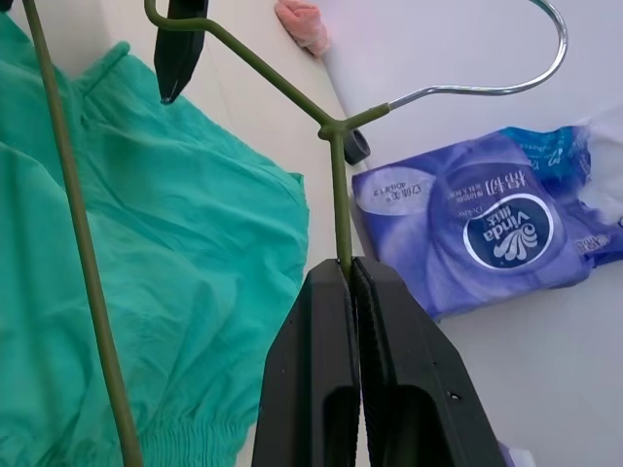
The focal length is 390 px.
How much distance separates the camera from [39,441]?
152 mm

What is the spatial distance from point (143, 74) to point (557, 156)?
52.0 cm

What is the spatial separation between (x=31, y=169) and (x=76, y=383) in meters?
0.110

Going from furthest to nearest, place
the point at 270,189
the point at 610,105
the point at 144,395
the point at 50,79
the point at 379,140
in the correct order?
the point at 379,140 > the point at 610,105 > the point at 270,189 > the point at 50,79 > the point at 144,395

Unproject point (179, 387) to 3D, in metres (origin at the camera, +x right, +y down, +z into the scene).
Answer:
(-0.072, 0.088, 0.216)

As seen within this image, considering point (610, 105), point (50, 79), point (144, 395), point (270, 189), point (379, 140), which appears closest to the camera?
point (144, 395)

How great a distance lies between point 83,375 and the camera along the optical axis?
0.558 feet

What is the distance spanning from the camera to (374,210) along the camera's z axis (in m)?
0.541

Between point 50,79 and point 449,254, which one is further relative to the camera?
point 449,254

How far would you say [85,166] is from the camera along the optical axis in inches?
9.82

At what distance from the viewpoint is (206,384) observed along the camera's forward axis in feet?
0.763

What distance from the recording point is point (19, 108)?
0.223m

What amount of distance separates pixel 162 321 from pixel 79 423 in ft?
0.188

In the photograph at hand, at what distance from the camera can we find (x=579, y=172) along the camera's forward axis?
50.5cm

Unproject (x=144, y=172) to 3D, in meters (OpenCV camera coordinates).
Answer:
(-0.120, -0.045, 0.283)

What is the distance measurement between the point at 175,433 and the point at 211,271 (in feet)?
0.364

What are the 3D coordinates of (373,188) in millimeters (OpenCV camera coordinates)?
(96, -65, 552)

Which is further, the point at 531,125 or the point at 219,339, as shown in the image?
the point at 531,125

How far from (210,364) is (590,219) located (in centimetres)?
50.3

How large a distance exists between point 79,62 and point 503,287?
49.4 cm

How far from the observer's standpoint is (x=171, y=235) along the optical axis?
27.5 cm

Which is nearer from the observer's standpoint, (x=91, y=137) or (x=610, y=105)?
(x=91, y=137)

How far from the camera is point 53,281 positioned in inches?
7.25
